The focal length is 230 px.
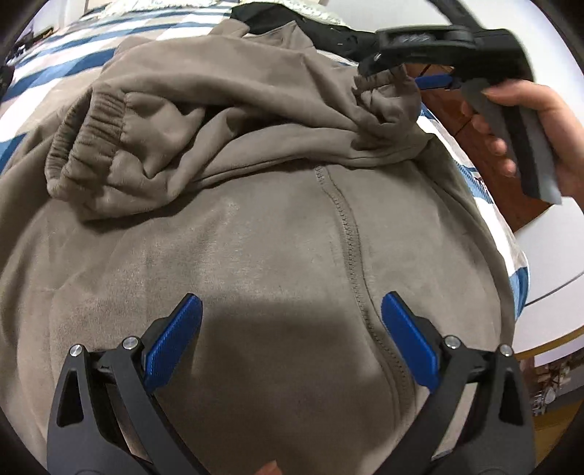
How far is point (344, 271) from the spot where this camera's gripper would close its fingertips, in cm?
3.5

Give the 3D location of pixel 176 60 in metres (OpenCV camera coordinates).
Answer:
(-0.088, -0.136, 0.116)

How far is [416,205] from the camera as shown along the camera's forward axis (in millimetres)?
197

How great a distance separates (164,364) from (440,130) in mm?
748

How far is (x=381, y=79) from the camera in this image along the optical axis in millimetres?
173

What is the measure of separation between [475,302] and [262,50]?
0.326 m

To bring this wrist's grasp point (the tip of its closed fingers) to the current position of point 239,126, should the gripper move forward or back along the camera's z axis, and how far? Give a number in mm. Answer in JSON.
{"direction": "forward", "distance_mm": 29}

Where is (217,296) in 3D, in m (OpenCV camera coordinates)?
(-0.038, 0.030, 0.109)

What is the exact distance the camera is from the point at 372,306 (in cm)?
12.7

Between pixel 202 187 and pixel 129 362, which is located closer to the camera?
pixel 129 362

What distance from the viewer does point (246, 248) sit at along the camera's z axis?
0.403 ft

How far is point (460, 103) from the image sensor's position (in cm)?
66.9

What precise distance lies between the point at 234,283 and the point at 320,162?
0.396ft

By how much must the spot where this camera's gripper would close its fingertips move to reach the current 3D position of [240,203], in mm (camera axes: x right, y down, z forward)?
(-31, -56, 5)

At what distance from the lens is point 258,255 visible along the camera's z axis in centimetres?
12.2

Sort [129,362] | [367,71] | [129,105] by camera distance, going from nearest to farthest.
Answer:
[129,362]
[129,105]
[367,71]

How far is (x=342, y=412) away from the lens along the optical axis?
0.092 m

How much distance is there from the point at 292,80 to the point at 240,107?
66mm

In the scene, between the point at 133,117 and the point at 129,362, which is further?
the point at 133,117

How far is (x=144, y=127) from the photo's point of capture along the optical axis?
10.7 centimetres

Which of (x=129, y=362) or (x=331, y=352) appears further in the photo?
(x=331, y=352)

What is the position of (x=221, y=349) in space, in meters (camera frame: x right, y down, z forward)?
(-0.034, 0.055, 0.098)

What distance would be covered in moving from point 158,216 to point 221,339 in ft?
0.269

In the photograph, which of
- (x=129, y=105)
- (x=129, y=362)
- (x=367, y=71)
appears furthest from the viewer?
(x=367, y=71)

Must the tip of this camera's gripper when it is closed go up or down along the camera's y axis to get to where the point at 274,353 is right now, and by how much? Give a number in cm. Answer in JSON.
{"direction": "down", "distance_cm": 2.4}

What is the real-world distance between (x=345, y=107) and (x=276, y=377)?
221 millimetres

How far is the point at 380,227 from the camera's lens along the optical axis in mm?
162
